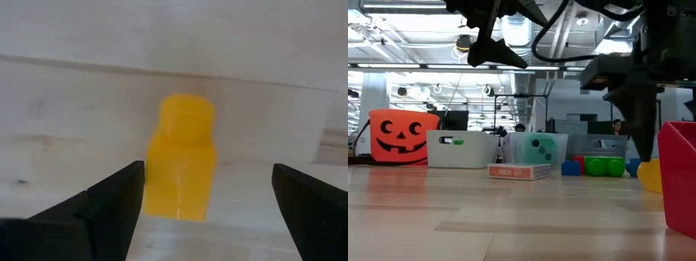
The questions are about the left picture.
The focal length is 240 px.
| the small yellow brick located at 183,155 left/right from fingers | Left: 0.012 m. |
